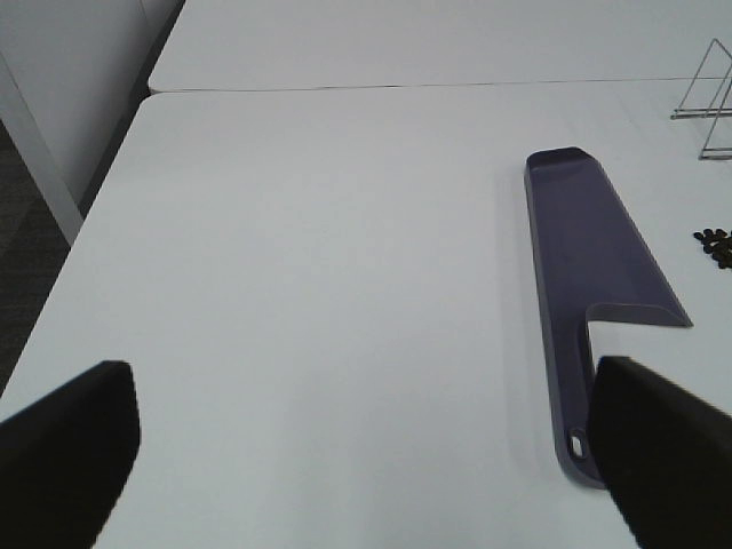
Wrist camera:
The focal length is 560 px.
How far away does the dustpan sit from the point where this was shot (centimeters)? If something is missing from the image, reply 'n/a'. approximately 49.2 cm
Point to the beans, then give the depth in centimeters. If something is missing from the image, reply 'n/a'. x=716, y=246, 48.7 cm
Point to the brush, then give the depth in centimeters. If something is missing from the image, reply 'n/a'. n/a
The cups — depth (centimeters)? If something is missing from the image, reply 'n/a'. n/a
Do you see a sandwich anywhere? no
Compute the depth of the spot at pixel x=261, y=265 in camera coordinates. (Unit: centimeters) approximately 48.4 cm
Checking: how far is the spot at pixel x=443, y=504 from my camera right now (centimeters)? approximately 35.4 cm
